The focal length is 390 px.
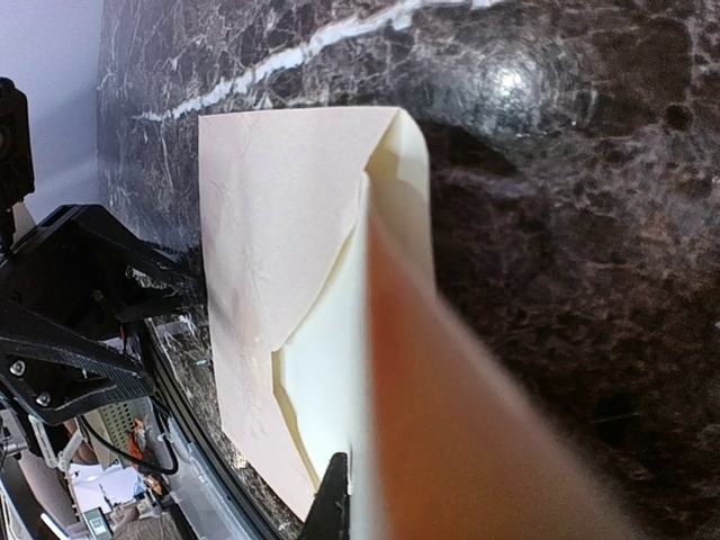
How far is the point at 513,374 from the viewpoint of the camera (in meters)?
0.061

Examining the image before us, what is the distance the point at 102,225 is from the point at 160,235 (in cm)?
5.2

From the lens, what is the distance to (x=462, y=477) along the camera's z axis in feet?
0.219

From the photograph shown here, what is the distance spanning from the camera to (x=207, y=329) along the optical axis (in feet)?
0.575

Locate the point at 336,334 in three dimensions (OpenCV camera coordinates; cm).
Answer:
(-0.3, 1.6, 9.4)

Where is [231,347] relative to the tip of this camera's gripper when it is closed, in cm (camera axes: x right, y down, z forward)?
(-5.0, -2.0, 6.1)

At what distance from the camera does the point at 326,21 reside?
76mm

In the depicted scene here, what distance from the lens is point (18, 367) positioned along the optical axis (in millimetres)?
115

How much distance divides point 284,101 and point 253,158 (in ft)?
0.073

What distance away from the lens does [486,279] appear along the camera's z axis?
62 millimetres

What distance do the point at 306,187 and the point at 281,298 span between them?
36 millimetres

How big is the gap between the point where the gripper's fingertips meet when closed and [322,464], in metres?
0.028

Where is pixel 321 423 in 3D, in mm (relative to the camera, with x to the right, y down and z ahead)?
(-9, 46, 110)

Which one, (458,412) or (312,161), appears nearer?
(458,412)

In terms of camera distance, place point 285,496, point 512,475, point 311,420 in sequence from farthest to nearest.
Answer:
point 285,496, point 311,420, point 512,475

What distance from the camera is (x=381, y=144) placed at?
73mm

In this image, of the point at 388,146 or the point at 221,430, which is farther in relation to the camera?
the point at 221,430

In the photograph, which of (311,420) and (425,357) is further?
(311,420)

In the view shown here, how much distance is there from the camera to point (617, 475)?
48mm

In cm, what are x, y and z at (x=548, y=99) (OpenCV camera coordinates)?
(2.9, -2.5, 4.7)

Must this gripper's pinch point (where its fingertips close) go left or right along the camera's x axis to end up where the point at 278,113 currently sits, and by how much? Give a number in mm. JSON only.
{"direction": "left", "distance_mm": 20}

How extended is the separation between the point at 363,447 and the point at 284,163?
75mm

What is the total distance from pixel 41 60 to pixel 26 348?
1.585ft

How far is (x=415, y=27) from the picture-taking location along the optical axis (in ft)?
0.198

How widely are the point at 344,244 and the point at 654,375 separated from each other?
66 millimetres

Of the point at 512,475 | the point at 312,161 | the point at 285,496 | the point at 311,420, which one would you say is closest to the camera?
the point at 512,475

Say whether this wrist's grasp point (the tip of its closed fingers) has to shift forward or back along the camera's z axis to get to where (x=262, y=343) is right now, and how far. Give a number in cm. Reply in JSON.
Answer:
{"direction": "forward", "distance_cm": 3.6}
